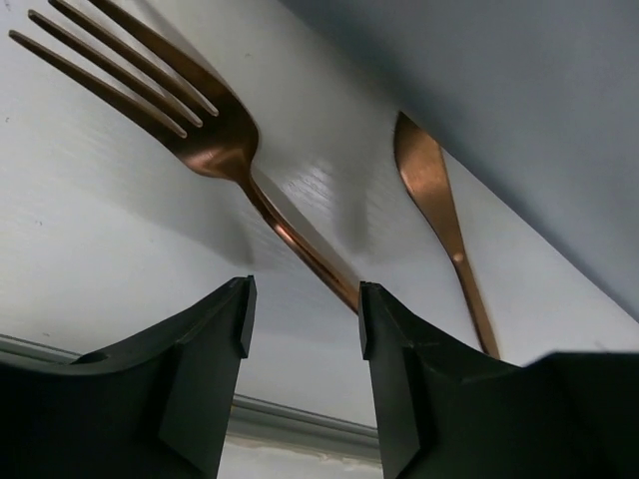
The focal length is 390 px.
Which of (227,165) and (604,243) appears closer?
(227,165)

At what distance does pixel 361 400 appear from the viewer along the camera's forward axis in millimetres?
252

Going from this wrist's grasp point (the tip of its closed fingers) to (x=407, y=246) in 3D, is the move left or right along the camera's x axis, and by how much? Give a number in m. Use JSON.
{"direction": "right", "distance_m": 0.041}

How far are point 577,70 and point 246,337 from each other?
13.7cm

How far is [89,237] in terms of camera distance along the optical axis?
13.9 centimetres

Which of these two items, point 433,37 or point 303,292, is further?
point 303,292

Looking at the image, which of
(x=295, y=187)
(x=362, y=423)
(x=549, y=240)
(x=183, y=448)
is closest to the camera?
(x=183, y=448)

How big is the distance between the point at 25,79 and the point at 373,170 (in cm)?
10.1

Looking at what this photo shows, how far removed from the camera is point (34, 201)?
12.7cm

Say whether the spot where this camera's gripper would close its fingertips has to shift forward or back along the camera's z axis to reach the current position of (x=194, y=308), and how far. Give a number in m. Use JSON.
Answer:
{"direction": "back", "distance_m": 0.040}

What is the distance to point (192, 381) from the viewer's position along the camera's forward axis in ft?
0.284

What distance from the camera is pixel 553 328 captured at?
0.696ft

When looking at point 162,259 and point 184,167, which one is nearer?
point 184,167

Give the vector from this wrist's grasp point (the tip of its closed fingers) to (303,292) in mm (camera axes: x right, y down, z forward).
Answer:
(-1, 5, 22)

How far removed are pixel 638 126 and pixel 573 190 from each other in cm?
2.5

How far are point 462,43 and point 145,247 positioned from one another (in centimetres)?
12.3

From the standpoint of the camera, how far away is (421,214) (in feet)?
0.478

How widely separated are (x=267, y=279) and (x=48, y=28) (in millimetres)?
106

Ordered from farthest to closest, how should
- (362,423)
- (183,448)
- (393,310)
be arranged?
(362,423), (393,310), (183,448)

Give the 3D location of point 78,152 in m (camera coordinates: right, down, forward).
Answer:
(-0.072, -0.027, 0.116)

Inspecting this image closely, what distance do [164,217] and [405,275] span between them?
0.100 meters

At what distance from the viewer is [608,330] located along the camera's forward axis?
21.8 cm

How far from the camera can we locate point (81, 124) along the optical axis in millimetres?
110

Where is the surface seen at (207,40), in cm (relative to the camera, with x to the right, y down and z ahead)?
(-2.9, -5.1, 9.9)

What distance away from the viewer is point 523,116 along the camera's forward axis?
0.372 feet

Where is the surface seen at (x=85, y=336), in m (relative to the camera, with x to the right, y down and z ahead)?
(-0.108, 0.043, 0.179)

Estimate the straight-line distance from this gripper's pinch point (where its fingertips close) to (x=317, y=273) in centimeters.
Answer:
1.2
